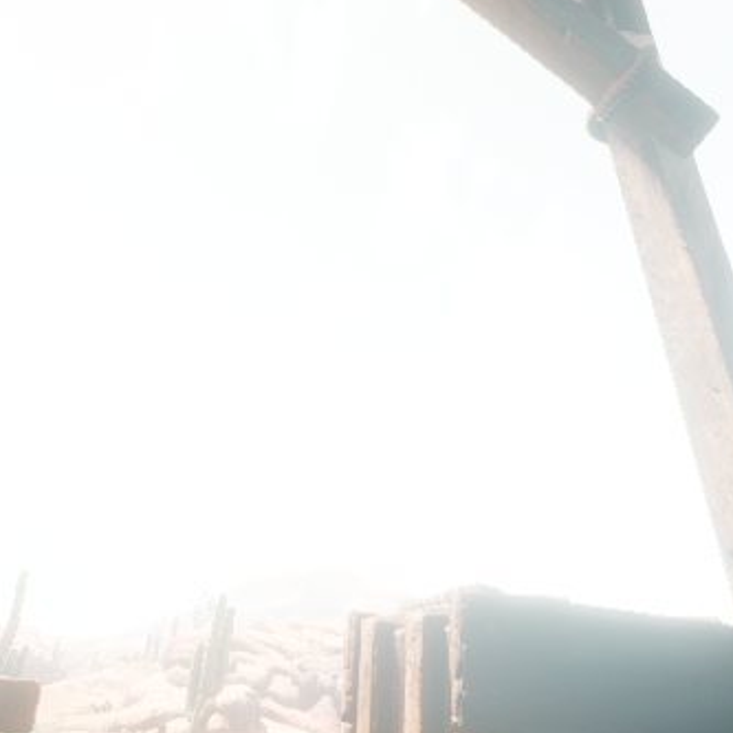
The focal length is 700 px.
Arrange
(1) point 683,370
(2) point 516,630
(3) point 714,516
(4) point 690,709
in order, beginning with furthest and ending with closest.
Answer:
(1) point 683,370 → (3) point 714,516 → (4) point 690,709 → (2) point 516,630

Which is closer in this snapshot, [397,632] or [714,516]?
[397,632]

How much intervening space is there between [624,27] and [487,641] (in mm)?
2674

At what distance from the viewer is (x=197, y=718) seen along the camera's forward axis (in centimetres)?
1647

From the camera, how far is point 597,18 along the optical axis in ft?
9.33

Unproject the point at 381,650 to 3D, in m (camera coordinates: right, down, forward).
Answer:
(0.04, 0.75, 1.89)

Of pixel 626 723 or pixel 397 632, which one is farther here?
pixel 397 632

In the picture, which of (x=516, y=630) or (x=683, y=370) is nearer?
(x=516, y=630)

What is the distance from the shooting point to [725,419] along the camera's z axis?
2.32 meters

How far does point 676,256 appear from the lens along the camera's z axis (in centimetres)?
257

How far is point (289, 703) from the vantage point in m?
27.5

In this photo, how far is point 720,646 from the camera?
1.84 meters

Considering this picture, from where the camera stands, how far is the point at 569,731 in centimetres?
157

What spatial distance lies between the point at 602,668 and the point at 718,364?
1175mm

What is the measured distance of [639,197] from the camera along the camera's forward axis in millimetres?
2804

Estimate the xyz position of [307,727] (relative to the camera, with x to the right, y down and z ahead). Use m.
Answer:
(-2.29, 13.37, 26.35)

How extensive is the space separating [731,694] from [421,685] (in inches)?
31.1

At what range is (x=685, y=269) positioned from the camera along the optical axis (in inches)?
100

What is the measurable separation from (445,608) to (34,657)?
52414 millimetres

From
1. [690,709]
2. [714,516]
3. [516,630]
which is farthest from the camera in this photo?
[714,516]

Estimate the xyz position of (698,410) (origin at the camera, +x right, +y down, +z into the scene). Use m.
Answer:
(1.12, 0.15, 2.44)

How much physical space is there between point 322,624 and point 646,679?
3465 centimetres

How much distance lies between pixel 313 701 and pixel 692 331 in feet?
95.3
